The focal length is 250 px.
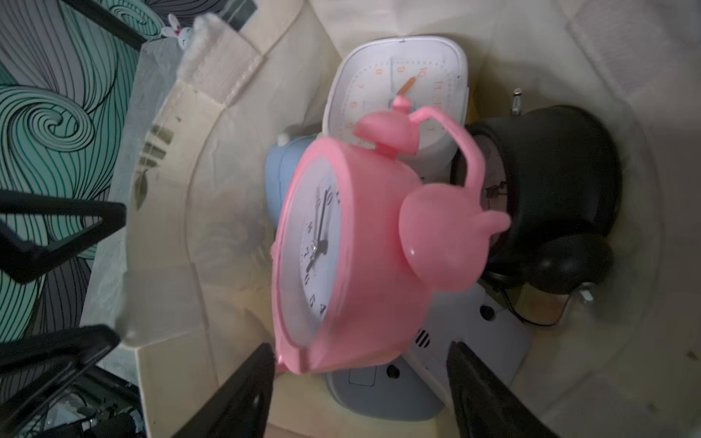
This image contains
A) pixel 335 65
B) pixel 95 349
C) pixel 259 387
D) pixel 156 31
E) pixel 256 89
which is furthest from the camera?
pixel 156 31

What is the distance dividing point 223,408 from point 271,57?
0.601ft

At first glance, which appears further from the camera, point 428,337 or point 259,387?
point 428,337

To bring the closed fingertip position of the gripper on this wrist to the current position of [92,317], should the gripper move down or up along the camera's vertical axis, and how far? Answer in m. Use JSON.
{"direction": "down", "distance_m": 0.163}

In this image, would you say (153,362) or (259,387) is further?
(153,362)

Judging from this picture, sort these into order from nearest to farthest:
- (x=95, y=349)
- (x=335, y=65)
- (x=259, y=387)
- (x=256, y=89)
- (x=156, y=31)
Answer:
(x=259, y=387) < (x=95, y=349) < (x=256, y=89) < (x=335, y=65) < (x=156, y=31)

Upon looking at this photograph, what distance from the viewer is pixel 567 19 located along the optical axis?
100 millimetres

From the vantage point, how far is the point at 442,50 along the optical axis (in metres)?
0.16

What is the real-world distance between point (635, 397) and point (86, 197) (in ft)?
2.94

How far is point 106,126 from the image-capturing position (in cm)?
60.4

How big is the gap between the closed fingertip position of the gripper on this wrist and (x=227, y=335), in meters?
0.11

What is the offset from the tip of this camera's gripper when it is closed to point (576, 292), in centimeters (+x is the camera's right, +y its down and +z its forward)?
(9.4, -2.0, 1.0)

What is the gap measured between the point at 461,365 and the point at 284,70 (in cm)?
19.8

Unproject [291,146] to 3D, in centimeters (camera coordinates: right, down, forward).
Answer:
(-5.4, -5.4, 20.6)

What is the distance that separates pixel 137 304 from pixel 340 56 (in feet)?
0.70

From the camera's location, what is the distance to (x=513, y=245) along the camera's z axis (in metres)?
0.12

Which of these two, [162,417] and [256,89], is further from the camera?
[256,89]

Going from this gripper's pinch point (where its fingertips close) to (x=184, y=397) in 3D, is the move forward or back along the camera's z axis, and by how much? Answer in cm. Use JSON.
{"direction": "forward", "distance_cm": 3.1}

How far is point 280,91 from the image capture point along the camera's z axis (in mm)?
187

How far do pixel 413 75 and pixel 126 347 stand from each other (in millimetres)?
220

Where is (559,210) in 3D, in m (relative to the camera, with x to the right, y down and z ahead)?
(0.090, -0.003, 0.109)

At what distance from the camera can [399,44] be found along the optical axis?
0.18 meters

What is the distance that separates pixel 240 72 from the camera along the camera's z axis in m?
0.16

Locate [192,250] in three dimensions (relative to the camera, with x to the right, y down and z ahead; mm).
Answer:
(-109, 21, 163)

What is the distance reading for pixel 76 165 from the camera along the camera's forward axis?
568 millimetres

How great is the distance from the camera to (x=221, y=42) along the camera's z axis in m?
0.14

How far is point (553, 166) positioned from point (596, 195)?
0.79 inches
